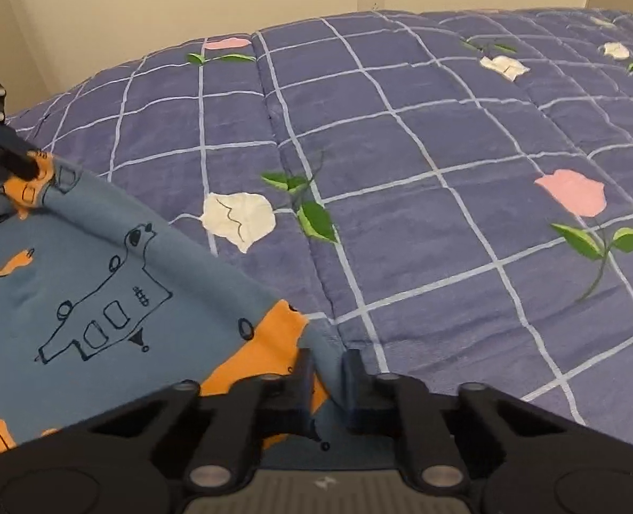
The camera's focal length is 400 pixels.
Operator: Say the depth of point <58, 327>. No need to be exact. Answer in a sentence.
Robot: That's 172 mm.
Operator: Say the depth of point <432, 446>. No need to be exact. Answer in a sentence.
Robot: That's 63 mm.
Operator: Say the depth of point <208, 155>. No need to be exact. Answer in a sentence.
Robot: That's 241 mm.
Operator: Say the depth of point <98, 400>. No need to be exact. Answer in a sentence.
Robot: That's 149 mm.
